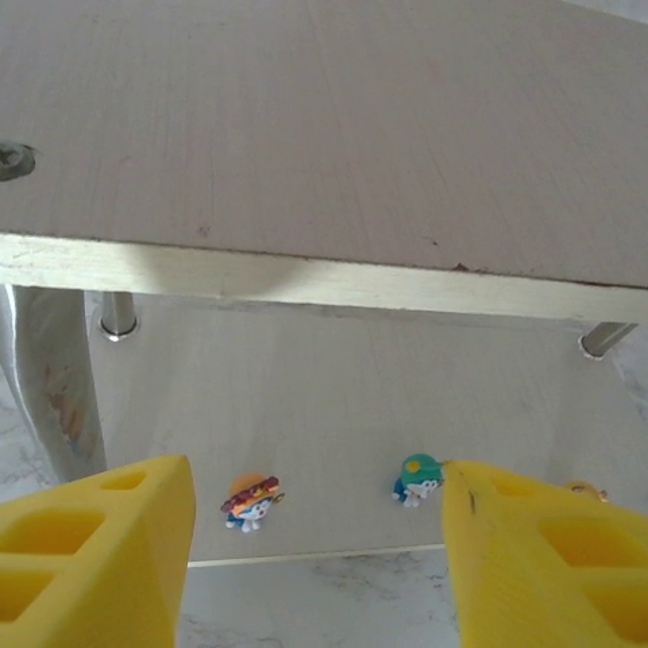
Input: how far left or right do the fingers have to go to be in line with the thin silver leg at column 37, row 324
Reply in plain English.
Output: Roughly 7 cm left for the thin silver leg at column 37, row 324.
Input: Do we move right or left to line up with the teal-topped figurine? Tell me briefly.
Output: From what I can see, right.
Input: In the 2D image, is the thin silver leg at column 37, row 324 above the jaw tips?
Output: Yes.
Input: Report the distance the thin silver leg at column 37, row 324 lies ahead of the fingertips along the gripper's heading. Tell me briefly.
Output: 5 cm along the approach axis.
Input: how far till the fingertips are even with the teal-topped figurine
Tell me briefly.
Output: Still 20 cm.
